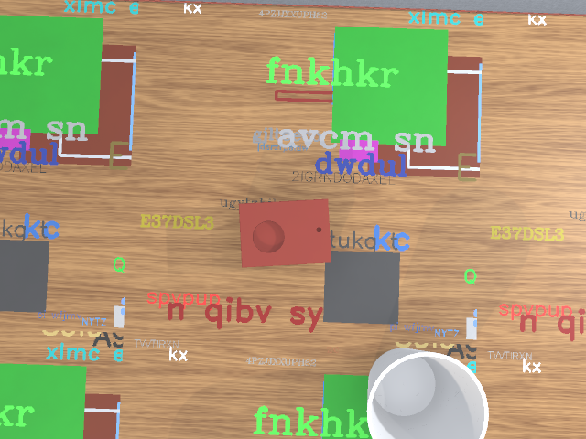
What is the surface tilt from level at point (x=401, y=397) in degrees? ~0 degrees.
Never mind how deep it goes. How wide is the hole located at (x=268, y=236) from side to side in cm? ~2.7cm.
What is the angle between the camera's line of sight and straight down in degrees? ~3 degrees.
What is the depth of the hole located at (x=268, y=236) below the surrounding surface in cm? ~0.5cm.
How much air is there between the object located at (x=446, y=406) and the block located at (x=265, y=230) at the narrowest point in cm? ~9.1cm.
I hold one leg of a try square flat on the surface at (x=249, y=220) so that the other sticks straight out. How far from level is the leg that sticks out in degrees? ~90 degrees.
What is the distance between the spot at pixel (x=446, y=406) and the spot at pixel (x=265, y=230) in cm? ~21.4cm.
